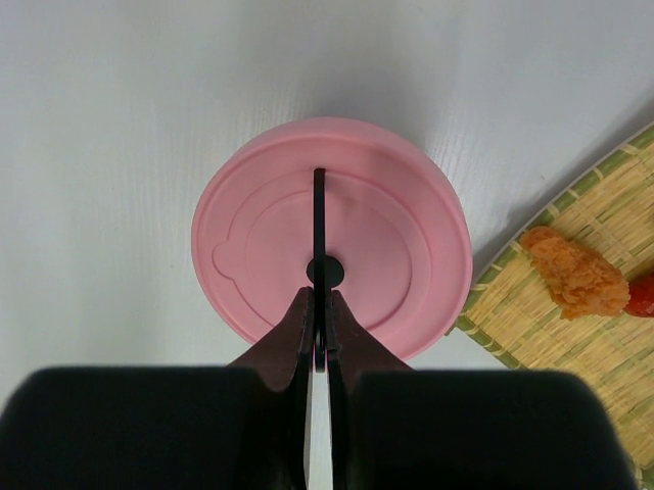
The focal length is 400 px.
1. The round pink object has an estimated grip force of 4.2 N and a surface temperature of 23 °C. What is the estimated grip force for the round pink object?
The estimated grip force for the round pink object is 4.2 N.
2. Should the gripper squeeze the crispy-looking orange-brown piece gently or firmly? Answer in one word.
Gently
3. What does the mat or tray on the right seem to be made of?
It seems to be made of woven bamboo or a similar plant fibre.
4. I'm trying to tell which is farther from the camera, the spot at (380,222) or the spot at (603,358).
The spot at (603,358).
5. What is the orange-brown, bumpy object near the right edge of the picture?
A piece of fried food
